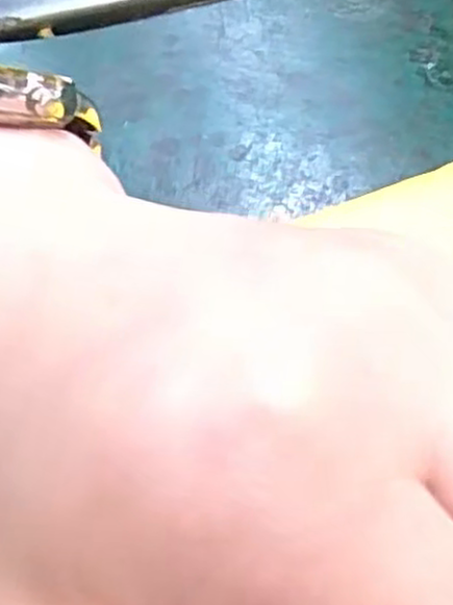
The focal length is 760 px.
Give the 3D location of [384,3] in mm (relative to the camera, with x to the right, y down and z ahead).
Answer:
(49, -92, 229)

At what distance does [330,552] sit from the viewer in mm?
70

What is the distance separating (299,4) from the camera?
232 mm

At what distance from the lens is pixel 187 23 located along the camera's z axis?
23.4 centimetres

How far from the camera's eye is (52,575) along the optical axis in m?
0.08

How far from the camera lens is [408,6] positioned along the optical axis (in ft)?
0.74

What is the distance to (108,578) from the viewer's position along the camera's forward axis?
3.15 inches

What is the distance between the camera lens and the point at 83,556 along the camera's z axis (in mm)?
80

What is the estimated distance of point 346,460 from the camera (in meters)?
0.07

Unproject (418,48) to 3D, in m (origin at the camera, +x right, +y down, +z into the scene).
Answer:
(0.058, -0.076, 0.221)

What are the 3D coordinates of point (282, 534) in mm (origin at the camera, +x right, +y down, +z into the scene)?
(5, 22, 70)

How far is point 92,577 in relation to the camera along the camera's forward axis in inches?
3.18
